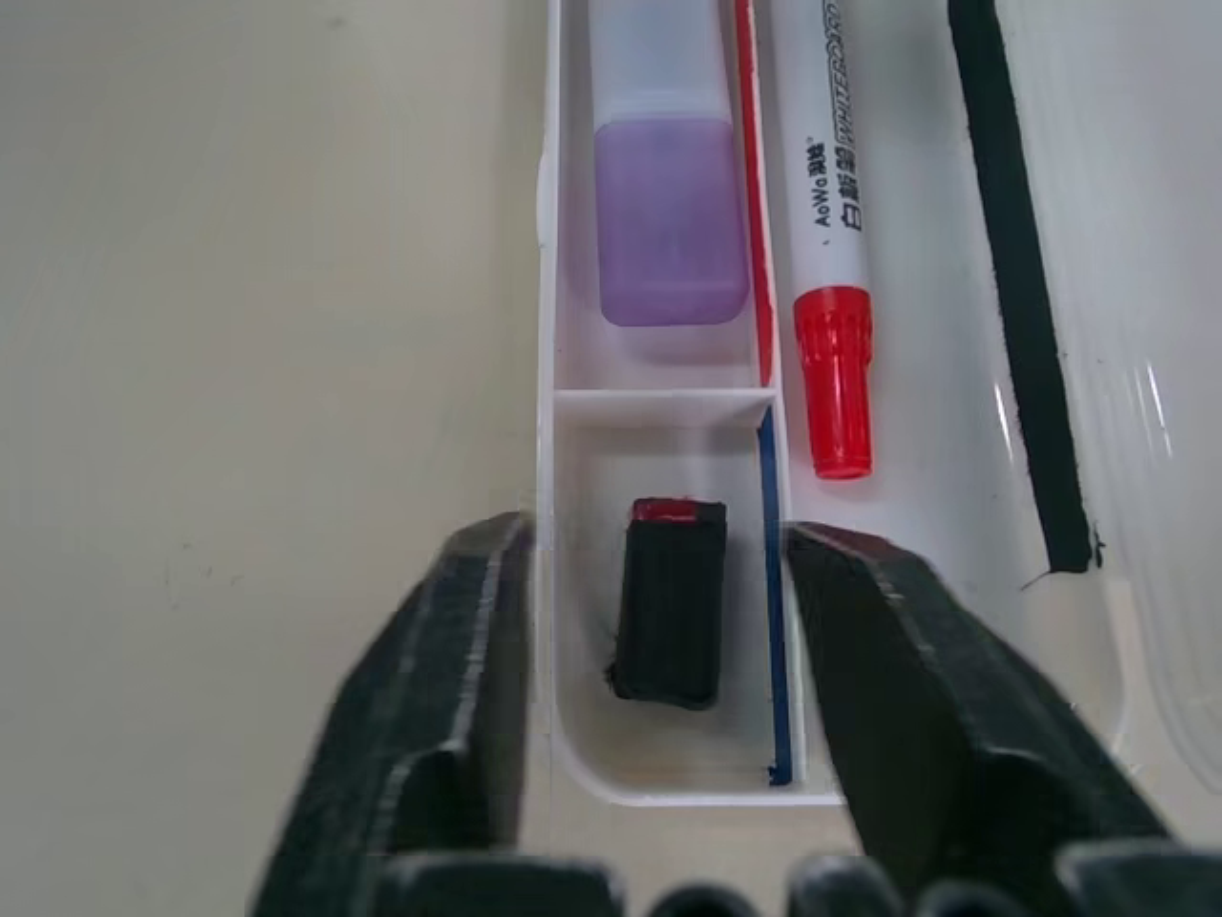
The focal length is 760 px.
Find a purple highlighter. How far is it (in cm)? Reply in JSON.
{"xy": [671, 182], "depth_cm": 13.0}
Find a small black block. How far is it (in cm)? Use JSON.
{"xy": [671, 598], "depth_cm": 11.5}
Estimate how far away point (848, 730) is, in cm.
7.9
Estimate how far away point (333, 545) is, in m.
0.130
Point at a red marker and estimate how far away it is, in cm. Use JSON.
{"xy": [823, 289], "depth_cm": 12.8}
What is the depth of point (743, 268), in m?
0.129
